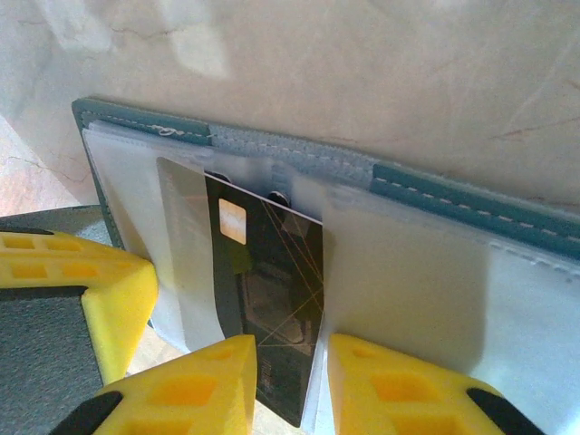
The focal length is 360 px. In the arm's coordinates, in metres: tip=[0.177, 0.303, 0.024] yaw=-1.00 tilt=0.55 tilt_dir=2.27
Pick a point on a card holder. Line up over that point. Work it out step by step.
Card holder: pixel (426, 195)
Going straight down, the gripper lands at: (301, 339)
Gap right in the picture ≈ 0.024 m
Gap up in the picture ≈ 0.048 m
Picture right, in the arm's axes = (cos(yaw), sin(yaw)) = (cos(-1.00), sin(-1.00)) = (0.540, -0.841)
Picture up, in the arm's axes = (-sin(yaw), cos(yaw)) = (0.841, 0.540)
Move = gap right × picture right + gap up × picture up = 0.024 × (0.540, -0.841) + 0.048 × (0.841, 0.540) = (0.053, 0.006) m
New position = tip + move = (0.177, 0.303) + (0.053, 0.006) = (0.230, 0.309) m
Distance to move = √(0.053² + 0.006²) = 0.053 m
Lined up to begin with (within 0.02 m)? 0.053 ≥ 0.02, so no
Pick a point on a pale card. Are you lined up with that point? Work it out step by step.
Pale card: pixel (186, 253)
Going straight down, the gripper lands at: (301, 339)
Gap right in the picture ≈ -0.041 m
Gap up in the picture ≈ 0.014 m
Picture right, in the arm's axes = (cos(yaw), sin(yaw)) = (cos(-1.00), sin(-1.00)) = (0.540, -0.841)
Picture up, in the arm's axes = (-sin(yaw), cos(yaw)) = (0.841, 0.540)
Move = gap right × picture right + gap up × picture up = -0.041 × (0.540, -0.841) + 0.014 × (0.841, 0.540) = (-0.010, 0.042) m
New position = tip + move = (0.177, 0.303) + (-0.010, 0.042) = (0.167, 0.345) m
Distance to move = √((-0.010)² + 0.042²) = 0.043 m
Lined up (within 0.02 m)? 0.043 ≥ 0.02, so no
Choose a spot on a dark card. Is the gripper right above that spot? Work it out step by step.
Dark card: pixel (272, 291)
Going straight down, the gripper lands at: (301, 339)
Gap right in the picture ≈ -0.009 m
Gap up in the picture ≈ 0.013 m
Picture right, in the arm's axes = (cos(yaw), sin(yaw)) = (cos(-1.00), sin(-1.00)) = (0.540, -0.841)
Picture up, in the arm's axes = (-sin(yaw), cos(yaw)) = (0.841, 0.540)
Move = gap right × picture right + gap up × picture up = -0.009 × (0.540, -0.841) + 0.013 × (0.841, 0.540) = (0.006, 0.015) m
New position = tip + move = (0.177, 0.303) + (0.006, 0.015) = (0.183, 0.318) m
Distance to move = √(0.006² + 0.015²) = 0.016 m
Lined up (within 0.02 m)? 0.016 < 0.02, so yes
